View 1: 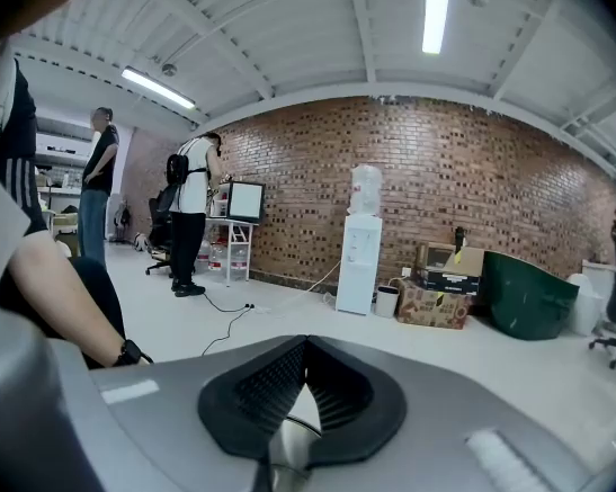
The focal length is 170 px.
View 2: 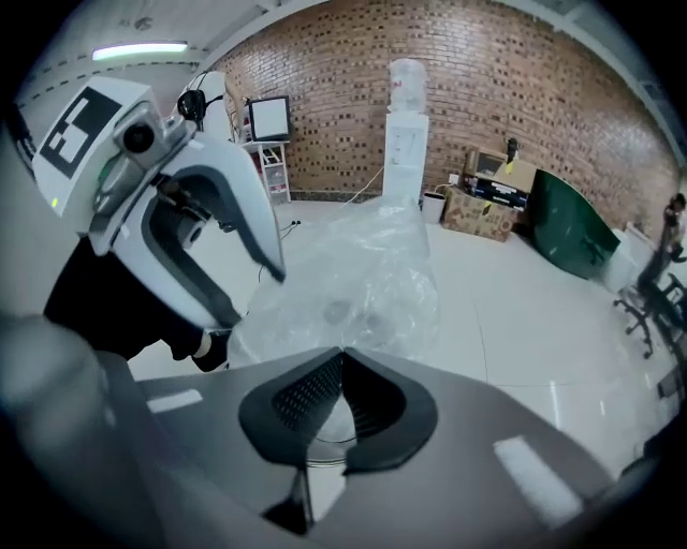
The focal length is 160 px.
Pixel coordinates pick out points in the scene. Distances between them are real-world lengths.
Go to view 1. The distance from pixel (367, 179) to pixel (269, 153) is 1.4 meters.
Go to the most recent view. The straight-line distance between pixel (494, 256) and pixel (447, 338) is 0.8 meters.
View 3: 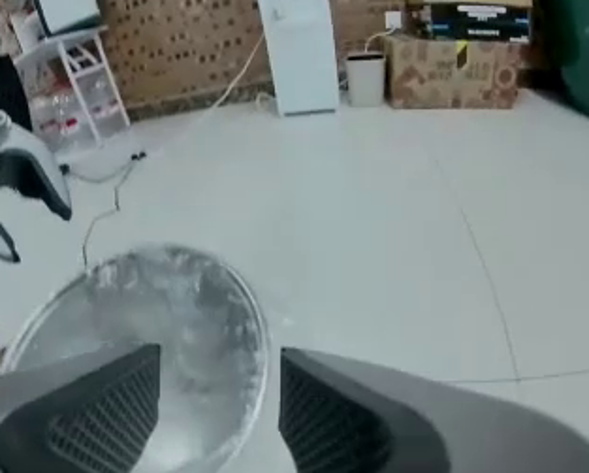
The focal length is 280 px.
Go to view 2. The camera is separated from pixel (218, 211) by 0.1 meters.
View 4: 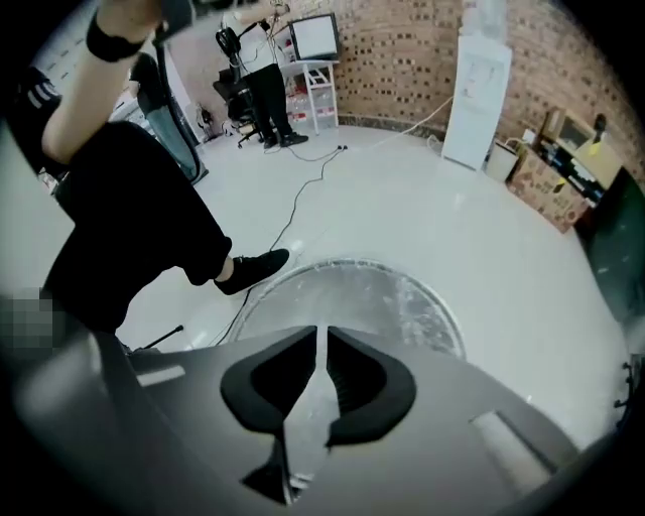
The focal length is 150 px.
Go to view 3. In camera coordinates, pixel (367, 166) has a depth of 0.9 meters.
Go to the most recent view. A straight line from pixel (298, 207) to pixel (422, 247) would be 0.6 meters long.
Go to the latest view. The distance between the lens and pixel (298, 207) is 0.7 meters.
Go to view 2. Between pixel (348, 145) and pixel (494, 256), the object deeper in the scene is pixel (348, 145).
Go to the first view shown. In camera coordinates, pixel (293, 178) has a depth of 2.0 meters.
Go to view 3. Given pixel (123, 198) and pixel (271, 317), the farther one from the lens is pixel (123, 198).
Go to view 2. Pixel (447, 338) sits 0.5 meters from the camera.
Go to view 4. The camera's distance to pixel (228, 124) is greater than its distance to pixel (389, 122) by 1.7 meters.
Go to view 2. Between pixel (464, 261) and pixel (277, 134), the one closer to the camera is pixel (464, 261).
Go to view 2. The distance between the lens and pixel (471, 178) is 1.0 meters.
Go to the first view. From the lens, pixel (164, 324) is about 0.8 meters away.
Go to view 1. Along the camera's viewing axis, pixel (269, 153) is 2.1 meters out.
